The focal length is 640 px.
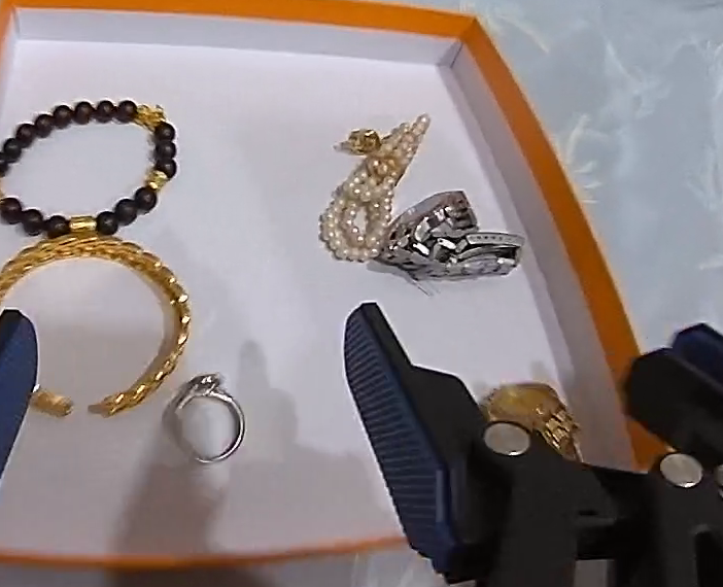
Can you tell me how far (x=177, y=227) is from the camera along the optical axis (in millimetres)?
200

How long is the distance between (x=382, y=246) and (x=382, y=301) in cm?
1.9

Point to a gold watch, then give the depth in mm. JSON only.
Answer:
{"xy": [538, 410], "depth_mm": 190}

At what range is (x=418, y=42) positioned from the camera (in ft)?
0.899

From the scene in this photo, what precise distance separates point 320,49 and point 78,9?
0.106m

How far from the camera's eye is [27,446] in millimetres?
149

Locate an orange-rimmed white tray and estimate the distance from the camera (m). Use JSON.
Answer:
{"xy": [239, 5], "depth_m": 0.234}

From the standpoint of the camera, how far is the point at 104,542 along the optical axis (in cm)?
14.5

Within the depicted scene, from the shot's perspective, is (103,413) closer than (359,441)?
Yes

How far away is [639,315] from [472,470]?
7.60 inches

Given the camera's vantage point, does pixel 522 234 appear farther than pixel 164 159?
Yes

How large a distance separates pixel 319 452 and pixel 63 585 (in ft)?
0.260

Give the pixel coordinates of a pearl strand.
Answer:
(368, 194)

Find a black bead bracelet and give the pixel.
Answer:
[84, 163]

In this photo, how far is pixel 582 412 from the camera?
0.713 feet

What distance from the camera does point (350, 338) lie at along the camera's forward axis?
0.125m

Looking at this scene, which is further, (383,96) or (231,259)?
(383,96)

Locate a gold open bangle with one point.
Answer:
[174, 304]

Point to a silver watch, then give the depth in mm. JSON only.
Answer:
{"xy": [450, 242], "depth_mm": 222}

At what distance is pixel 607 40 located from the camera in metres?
0.334

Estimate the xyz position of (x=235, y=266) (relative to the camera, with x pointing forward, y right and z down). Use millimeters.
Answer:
(201, -40, -9)

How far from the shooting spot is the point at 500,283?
23.4cm

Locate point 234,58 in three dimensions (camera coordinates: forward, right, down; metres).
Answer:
(0.247, -0.051, -0.098)
